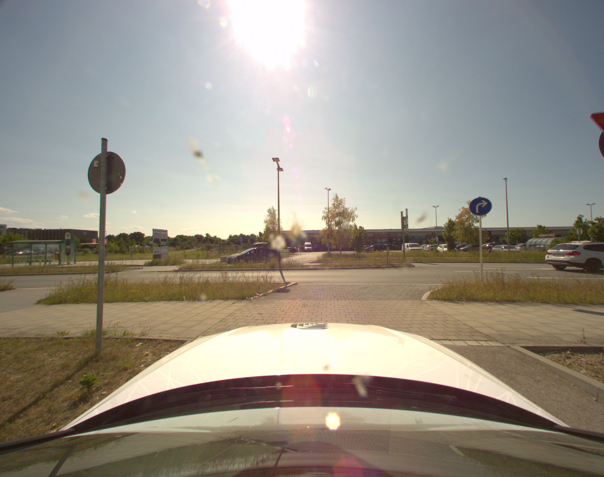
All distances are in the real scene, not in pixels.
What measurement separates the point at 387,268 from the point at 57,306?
14.0m

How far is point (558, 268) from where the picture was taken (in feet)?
43.7

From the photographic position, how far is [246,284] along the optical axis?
731 cm

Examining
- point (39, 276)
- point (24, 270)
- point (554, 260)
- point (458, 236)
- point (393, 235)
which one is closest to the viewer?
point (554, 260)

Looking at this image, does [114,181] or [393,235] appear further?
[393,235]

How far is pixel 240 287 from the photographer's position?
7.09 meters

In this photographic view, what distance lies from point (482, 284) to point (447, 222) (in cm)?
2947

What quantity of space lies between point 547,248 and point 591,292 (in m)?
9.27

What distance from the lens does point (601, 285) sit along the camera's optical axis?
22.8ft

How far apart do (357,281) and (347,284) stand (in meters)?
1.05

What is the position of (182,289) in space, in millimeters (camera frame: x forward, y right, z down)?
(6934, -3787, 1596)

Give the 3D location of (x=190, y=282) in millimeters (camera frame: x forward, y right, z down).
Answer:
(8540, -4395, 1694)

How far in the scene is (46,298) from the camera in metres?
7.15

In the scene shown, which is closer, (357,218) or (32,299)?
(32,299)

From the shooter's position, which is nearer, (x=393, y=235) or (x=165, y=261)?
(x=165, y=261)

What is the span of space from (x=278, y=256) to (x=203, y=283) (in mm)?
8208

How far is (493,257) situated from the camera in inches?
765

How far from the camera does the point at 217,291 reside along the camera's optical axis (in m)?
7.00

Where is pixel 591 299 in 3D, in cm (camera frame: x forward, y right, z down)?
(557, 702, 151)

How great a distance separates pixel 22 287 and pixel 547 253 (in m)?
26.5

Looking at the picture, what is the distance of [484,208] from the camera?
7259 millimetres

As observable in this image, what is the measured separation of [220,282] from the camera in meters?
8.73

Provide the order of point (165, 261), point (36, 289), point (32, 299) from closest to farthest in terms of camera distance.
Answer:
point (32, 299) < point (36, 289) < point (165, 261)
